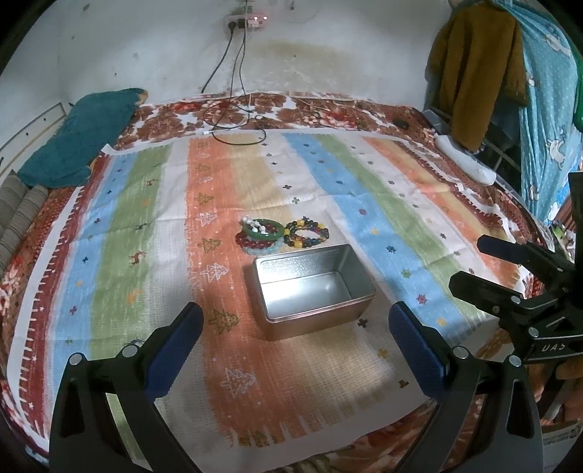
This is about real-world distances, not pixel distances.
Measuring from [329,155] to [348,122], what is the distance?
390mm

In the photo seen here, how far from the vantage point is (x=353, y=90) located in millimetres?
1033

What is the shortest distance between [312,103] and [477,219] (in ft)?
2.832

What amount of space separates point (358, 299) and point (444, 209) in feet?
1.672

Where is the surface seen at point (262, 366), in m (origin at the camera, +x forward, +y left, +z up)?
(0.245, 0.036, -0.159)

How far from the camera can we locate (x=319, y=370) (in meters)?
0.247

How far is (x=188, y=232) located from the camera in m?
0.384

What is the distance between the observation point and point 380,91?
1053 millimetres

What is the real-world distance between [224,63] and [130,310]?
103.8 centimetres

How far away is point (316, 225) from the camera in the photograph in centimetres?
44.1

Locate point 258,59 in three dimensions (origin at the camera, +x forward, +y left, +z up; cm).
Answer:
(81.1, 15.7, 81.8)

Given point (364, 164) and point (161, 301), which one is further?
point (364, 164)

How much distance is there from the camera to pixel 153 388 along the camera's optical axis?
0.180ft

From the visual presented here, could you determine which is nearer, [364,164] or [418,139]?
[364,164]

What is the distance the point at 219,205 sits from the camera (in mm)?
450

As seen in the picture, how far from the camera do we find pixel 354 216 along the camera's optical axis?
47.6cm

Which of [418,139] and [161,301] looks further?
[418,139]

